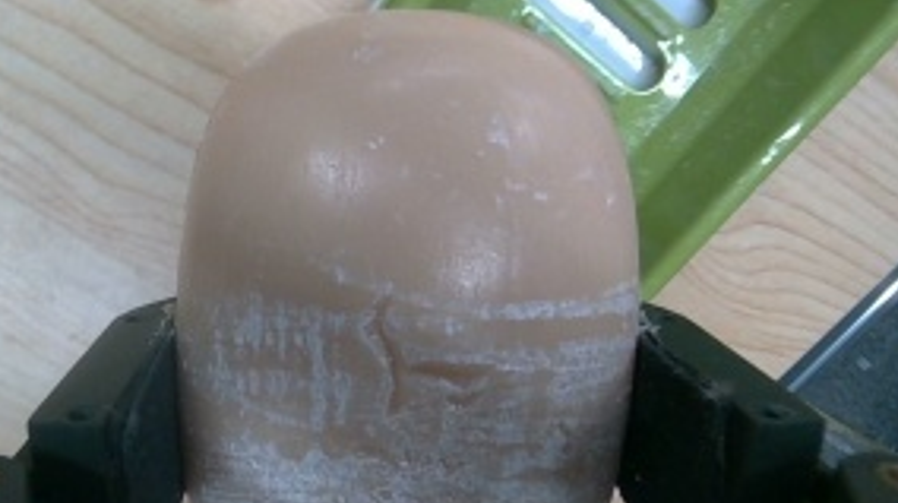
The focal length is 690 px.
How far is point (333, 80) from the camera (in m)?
0.07
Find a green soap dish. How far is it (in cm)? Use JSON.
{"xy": [728, 36], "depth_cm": 16.0}
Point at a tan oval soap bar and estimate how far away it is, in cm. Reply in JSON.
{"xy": [406, 308], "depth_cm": 6.3}
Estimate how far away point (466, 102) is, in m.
0.06
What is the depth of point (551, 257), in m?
0.07
